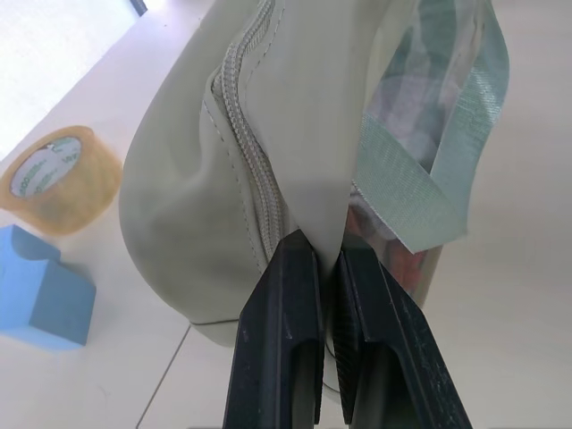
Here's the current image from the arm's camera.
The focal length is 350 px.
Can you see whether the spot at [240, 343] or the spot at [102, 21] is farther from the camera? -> spot at [102, 21]
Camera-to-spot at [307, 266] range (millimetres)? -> 69
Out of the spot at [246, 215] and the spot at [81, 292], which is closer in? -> spot at [246, 215]
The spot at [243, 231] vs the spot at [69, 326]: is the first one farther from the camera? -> No
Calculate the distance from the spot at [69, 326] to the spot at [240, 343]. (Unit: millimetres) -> 229
